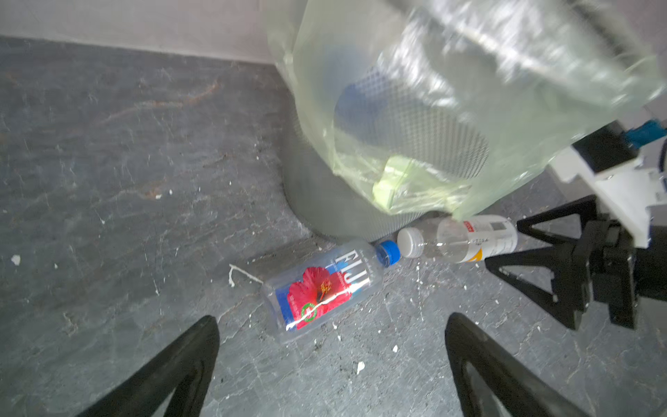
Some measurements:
need to line the fingers up with the white label located at (473, 239), which way, left or right? right
How far in front of the tool tip does the white label located at (473, 239) sit along the approach axis, ignoring sideways offset (mm)? 209
i need the depth for the red flower label located at (323, 288)
Answer in mm. 241
how much do we shift the wrist sideways to center the fingers on the red flower label located at (323, 288)
Answer in mm. left by 10
